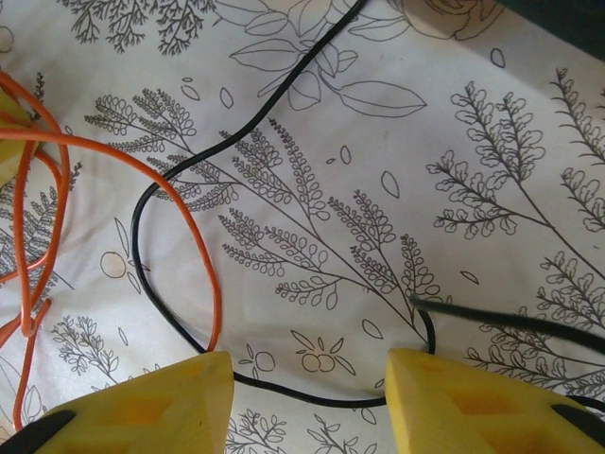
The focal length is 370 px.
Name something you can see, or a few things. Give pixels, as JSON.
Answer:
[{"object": "black cable", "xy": [135, 228]}]

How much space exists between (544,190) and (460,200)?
0.018 meters

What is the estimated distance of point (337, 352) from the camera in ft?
0.317

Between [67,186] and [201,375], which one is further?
[67,186]

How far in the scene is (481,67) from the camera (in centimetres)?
8.4

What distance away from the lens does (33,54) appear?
0.106 m

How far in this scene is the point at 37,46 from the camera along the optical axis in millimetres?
105

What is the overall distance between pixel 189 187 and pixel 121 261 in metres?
0.031

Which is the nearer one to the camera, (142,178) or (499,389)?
(499,389)

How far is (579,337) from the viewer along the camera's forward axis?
0.279 feet

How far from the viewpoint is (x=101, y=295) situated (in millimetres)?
109

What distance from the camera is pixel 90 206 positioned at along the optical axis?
0.350 ft

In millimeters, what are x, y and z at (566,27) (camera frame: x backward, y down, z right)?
(-57, -31, 41)

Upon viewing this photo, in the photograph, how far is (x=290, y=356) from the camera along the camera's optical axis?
99mm

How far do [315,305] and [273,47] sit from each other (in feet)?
0.219

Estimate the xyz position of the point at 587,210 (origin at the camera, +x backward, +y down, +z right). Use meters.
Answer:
(-0.082, -0.004, 0.064)

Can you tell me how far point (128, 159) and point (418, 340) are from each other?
0.087 m

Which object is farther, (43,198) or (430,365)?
(43,198)
